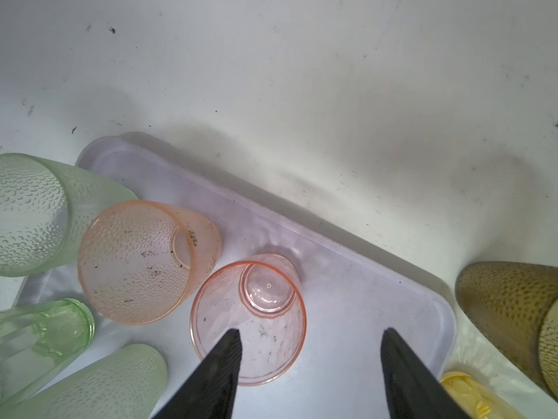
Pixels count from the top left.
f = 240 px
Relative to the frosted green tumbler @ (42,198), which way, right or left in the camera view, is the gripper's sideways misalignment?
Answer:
right
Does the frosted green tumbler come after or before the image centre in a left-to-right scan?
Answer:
before
